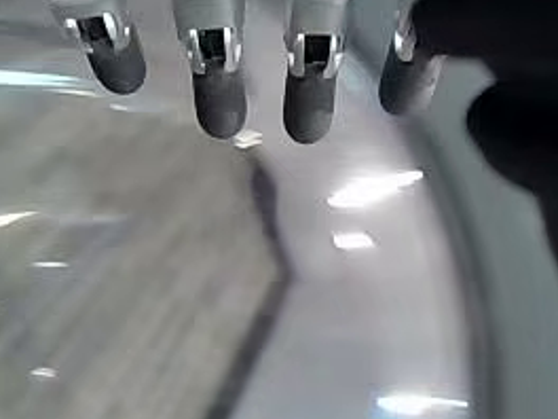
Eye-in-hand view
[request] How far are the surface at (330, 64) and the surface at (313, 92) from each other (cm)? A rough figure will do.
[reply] Around 1 cm.
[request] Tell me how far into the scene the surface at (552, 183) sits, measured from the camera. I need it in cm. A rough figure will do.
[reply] The surface at (552, 183) sits about 7 cm away.
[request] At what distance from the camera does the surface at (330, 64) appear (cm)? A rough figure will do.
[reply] Its depth is about 17 cm.
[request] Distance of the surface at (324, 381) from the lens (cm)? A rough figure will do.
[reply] About 27 cm from the camera.
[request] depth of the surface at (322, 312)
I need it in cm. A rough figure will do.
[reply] Depth: 27 cm.
